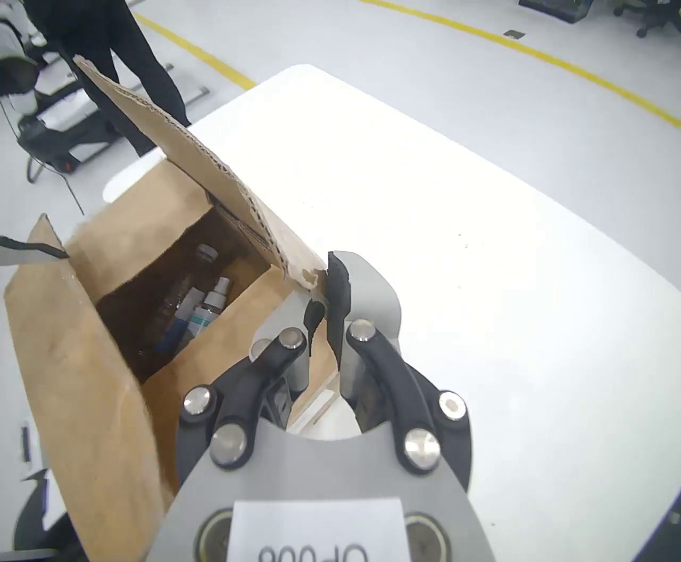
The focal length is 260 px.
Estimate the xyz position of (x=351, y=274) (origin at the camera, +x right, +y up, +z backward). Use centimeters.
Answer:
(0.9, 0.0, -10.7)

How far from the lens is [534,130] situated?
3.918ft

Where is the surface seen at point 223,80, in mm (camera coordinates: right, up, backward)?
(-775, 1444, -1832)

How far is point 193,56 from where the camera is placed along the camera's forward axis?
2091 millimetres

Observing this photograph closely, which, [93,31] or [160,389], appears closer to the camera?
[160,389]

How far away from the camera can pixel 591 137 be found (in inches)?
44.31

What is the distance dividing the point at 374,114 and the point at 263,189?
0.903ft

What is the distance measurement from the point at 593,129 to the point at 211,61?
104.71 inches

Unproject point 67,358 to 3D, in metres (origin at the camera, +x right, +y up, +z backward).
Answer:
(-0.198, -0.065, -0.185)

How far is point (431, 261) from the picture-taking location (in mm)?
358

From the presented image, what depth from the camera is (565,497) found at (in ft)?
0.746

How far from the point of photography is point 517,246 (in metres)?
0.344

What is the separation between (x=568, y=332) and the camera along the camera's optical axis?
0.289 m

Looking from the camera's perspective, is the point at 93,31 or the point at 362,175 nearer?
the point at 362,175

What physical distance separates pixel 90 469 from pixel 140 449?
34 mm

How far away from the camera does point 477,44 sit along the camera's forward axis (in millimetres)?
1547

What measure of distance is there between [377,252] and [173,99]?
159.3 cm

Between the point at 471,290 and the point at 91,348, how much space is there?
39.9 cm

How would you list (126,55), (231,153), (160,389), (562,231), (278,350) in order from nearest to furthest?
(278,350) < (160,389) < (562,231) < (231,153) < (126,55)

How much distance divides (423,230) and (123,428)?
0.391 metres

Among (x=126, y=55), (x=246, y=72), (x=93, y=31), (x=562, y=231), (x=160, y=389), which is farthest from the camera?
(x=246, y=72)

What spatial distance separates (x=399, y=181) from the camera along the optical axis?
425mm

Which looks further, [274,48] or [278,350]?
[274,48]
